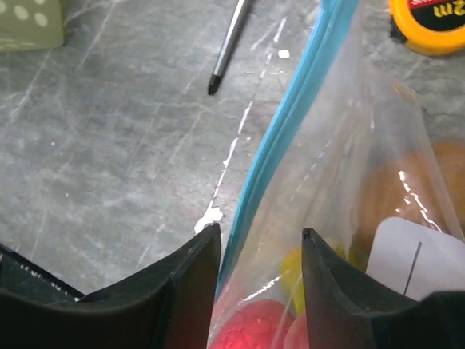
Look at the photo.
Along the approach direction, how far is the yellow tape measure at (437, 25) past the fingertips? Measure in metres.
Estimated 0.105 m.

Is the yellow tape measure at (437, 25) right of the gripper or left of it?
My answer: right.

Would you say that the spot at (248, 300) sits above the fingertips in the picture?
No.

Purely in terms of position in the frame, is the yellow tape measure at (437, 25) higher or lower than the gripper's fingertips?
The yellow tape measure at (437, 25) is higher in the frame.

